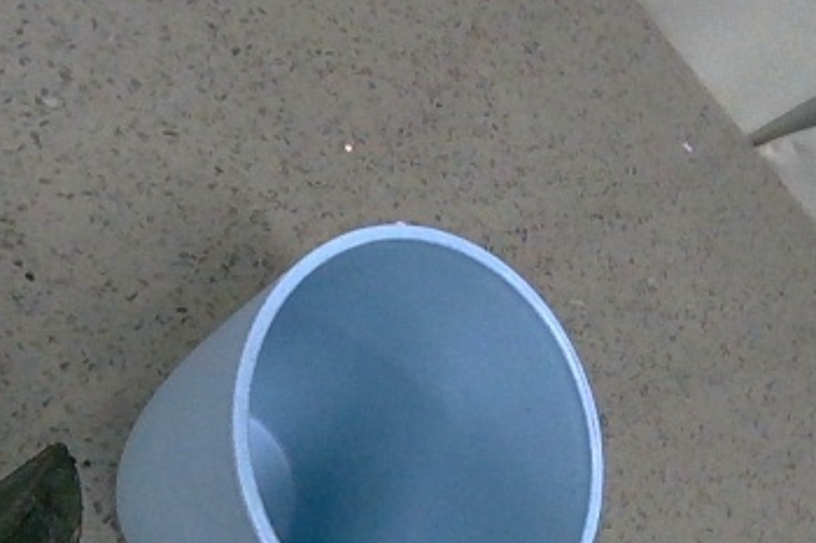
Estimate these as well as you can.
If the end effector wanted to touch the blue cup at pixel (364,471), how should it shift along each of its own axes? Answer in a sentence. The gripper should go 0.012 metres left, 0.082 metres down and 0.108 metres forward.
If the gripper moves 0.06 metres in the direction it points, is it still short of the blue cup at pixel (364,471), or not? Yes.
